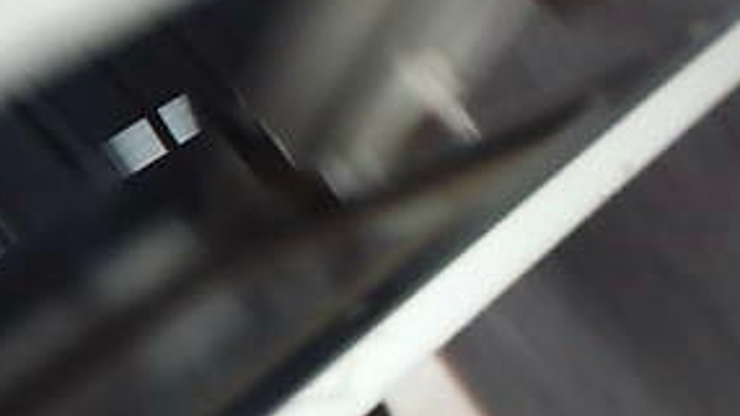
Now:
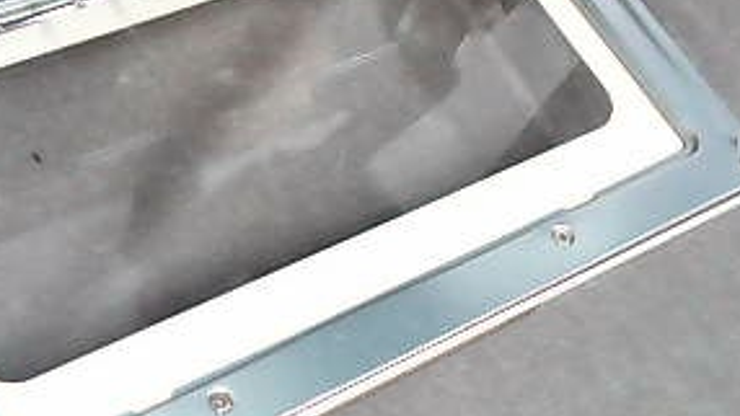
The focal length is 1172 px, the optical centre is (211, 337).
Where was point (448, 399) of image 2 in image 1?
out of view
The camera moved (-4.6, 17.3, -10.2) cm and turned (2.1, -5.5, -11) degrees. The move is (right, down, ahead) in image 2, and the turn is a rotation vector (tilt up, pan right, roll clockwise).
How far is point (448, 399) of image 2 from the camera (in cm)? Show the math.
In image 1: out of view, so can't triangulate
Depth by eye ≈ 36.3 cm
